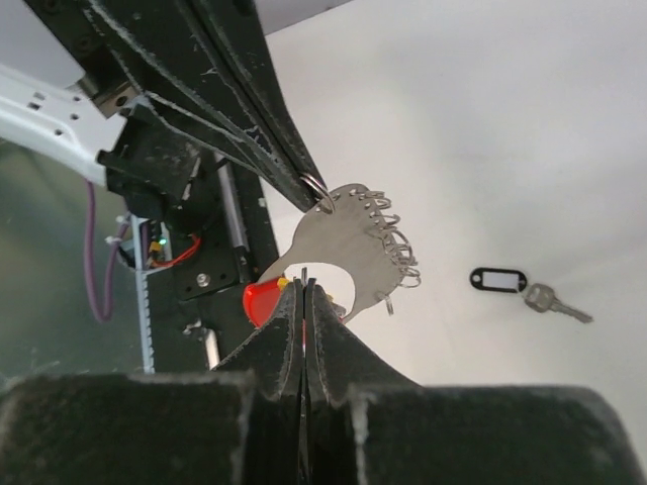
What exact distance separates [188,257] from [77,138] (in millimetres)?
165

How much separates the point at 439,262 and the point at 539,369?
0.124 meters

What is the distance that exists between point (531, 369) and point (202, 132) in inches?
12.93

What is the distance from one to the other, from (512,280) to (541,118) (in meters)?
0.184

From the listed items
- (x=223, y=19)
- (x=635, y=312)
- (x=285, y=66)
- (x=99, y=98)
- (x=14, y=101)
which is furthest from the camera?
(x=285, y=66)

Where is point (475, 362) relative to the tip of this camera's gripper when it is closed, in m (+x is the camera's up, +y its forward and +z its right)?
(-0.086, 0.229, 0.137)

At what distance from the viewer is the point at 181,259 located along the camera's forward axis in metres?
0.465

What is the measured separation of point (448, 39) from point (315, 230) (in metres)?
0.443

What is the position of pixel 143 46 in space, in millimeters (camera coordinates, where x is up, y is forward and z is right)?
(57, 125, -53)

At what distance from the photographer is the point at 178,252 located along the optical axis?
47.5cm

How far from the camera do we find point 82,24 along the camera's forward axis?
13.3cm

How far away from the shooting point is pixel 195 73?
137mm

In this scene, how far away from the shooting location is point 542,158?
1.449 feet

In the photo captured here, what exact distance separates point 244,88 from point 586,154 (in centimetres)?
40.5

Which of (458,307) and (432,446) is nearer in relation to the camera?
(432,446)

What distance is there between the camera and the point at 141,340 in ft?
1.480

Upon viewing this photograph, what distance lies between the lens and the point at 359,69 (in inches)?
21.35

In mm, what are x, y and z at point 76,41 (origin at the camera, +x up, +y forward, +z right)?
(65, 138, -80)

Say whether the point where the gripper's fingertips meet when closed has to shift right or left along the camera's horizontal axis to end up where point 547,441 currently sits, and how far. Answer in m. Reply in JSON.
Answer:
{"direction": "right", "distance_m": 0.022}

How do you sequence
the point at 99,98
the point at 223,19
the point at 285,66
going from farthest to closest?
the point at 285,66 > the point at 99,98 > the point at 223,19

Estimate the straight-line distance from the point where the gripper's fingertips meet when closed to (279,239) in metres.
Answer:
0.326

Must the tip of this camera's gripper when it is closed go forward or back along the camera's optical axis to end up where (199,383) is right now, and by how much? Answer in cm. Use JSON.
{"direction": "back", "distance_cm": 11.7}

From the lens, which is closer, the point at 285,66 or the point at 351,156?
the point at 351,156

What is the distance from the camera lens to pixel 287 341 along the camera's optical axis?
93 mm

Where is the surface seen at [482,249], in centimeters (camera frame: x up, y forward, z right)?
(-0.6, 41.7, 15.0)

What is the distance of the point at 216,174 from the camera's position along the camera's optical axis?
1.660 ft
